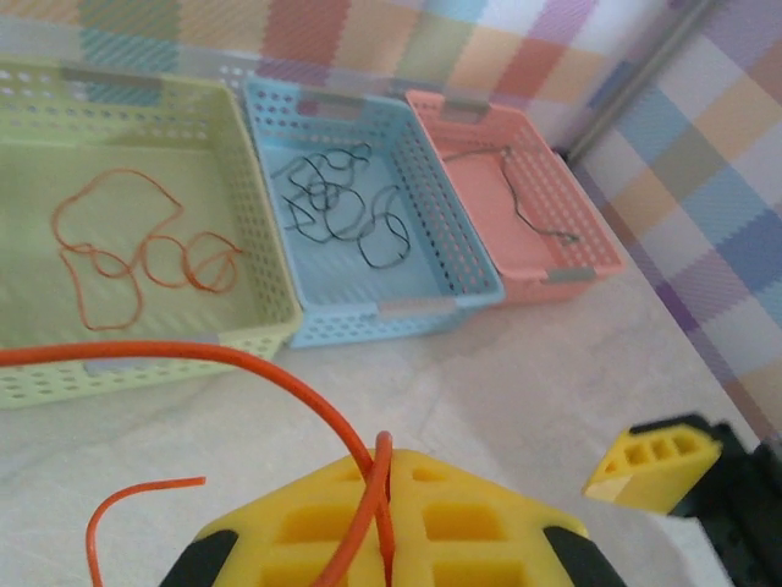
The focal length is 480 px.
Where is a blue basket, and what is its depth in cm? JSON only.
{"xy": [337, 311], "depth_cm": 37.4}
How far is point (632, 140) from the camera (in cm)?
81.4
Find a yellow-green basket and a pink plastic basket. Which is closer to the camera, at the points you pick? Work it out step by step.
Yellow-green basket: pixel (75, 121), depth ≈ 44.7 cm
Pink plastic basket: pixel (490, 140), depth ≈ 71.6 cm
Compare the depths: 44.7 < 71.6
Closer: yellow-green basket
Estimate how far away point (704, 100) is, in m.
0.713
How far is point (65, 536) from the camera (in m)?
0.301
